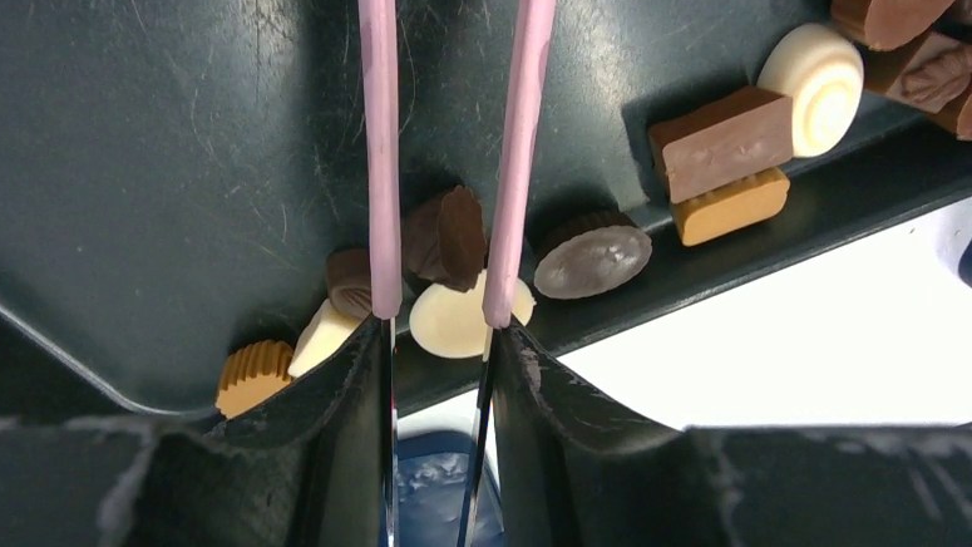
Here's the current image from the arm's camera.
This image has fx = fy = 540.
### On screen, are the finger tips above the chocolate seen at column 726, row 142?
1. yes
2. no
2.

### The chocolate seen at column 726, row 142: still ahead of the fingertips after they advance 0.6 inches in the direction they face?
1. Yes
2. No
1.

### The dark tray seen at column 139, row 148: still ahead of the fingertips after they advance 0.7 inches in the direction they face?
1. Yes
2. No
1.

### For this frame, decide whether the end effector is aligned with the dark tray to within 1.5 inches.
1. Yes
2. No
2.

